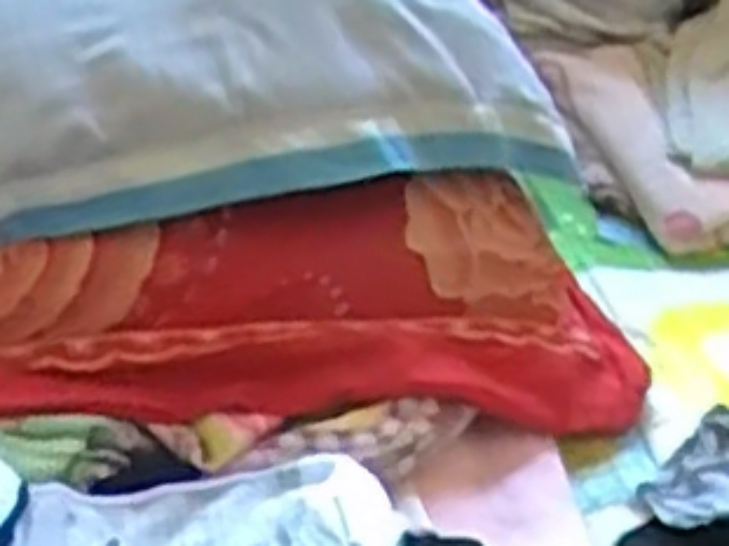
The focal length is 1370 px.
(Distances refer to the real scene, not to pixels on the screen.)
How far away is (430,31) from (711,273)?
26.5 cm

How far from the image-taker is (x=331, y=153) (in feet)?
2.200

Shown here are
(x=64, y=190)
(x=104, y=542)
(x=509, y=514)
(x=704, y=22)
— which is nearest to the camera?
(x=104, y=542)

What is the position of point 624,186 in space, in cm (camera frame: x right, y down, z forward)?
(17.6, -5.9, 92.5)

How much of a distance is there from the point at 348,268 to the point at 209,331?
80 mm

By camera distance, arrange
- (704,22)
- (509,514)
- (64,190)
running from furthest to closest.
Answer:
(704,22), (509,514), (64,190)

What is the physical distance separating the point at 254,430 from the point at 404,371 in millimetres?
79

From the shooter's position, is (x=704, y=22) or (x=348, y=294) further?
(x=704, y=22)

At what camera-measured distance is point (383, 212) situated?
0.697 m

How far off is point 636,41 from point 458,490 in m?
0.499

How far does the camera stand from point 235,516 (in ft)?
1.801

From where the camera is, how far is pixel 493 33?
769 millimetres

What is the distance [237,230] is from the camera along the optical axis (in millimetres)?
665

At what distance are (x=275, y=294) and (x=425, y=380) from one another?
86 millimetres

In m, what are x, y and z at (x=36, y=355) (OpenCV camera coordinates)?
(-0.150, 0.037, 0.627)

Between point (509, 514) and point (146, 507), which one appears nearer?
point (146, 507)

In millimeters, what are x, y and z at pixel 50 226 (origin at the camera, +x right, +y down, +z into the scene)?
(-144, -22, 629)

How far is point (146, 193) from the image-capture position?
63.9 cm

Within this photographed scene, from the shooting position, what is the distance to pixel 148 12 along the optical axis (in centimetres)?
65.5

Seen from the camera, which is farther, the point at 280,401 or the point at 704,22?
the point at 704,22

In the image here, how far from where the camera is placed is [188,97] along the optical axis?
637mm

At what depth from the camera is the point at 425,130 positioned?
2.315 ft

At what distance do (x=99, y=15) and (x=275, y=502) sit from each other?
0.250 m
